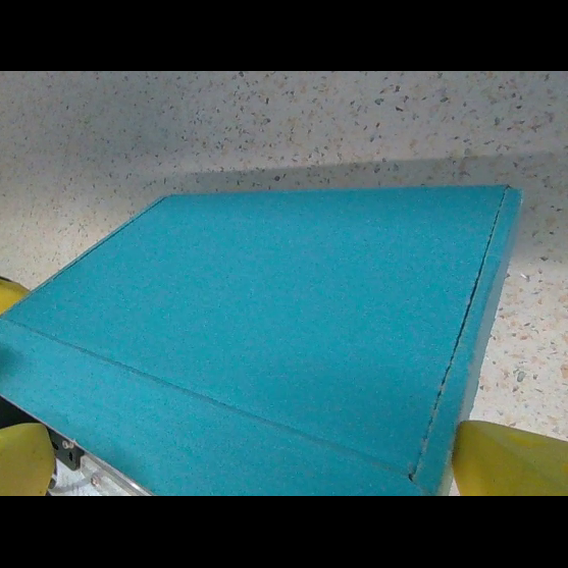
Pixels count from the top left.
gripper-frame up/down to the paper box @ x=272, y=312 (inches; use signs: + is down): -0.4
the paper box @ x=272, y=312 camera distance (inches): 5.1
